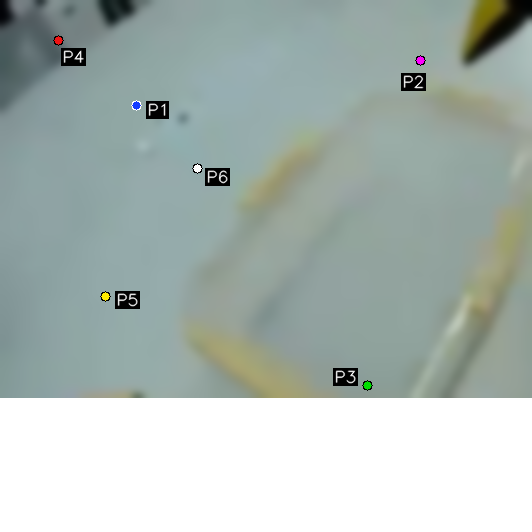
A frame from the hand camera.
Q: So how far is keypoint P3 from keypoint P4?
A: 1.039 m
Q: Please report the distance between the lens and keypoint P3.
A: 0.175 m
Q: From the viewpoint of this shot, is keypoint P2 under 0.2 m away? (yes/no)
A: no
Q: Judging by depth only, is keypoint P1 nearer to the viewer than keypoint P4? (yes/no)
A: yes
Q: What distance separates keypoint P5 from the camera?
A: 0.269 m
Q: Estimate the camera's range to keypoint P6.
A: 0.336 m
